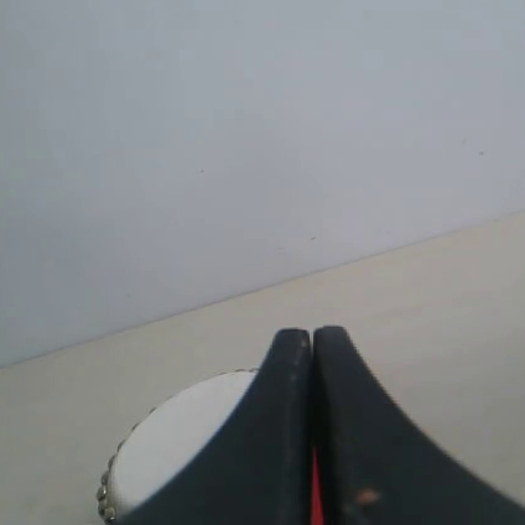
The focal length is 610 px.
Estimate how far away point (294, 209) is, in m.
0.669
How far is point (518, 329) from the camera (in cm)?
49.6
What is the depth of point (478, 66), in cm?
61.1
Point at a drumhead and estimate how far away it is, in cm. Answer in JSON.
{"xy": [175, 441], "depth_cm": 32.8}
